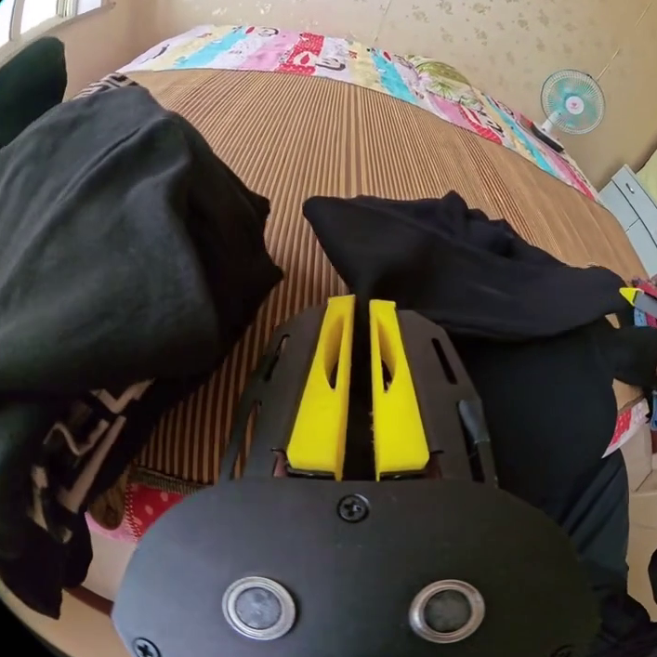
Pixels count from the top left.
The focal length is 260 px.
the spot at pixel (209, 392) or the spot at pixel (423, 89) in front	the spot at pixel (209, 392)
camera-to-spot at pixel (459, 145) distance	531 millimetres
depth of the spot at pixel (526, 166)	617 millimetres
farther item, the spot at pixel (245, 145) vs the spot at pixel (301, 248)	the spot at pixel (245, 145)
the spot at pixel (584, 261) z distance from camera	463 millimetres
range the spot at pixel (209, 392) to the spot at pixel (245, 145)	362 millimetres
